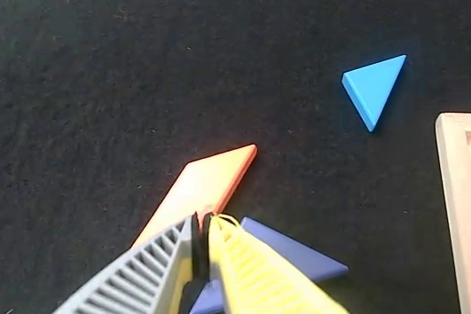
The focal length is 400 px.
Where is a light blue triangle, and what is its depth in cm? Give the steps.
Location: (373, 88)
Edges: (343, 73), (389, 94)
Size in pixels = sqrt((389 - 343)^2 + (94 - 73)^2) = 51 px
Physical size ≈ 2.5 cm
Distance = focal length * physical size / size in pixels = 400 * 2.5 / 51 = 19.6 cm
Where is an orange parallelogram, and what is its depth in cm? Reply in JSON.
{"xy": [208, 184], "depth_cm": 19.1}
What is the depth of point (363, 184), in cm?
18.5
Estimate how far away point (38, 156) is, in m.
0.221
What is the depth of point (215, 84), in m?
0.224
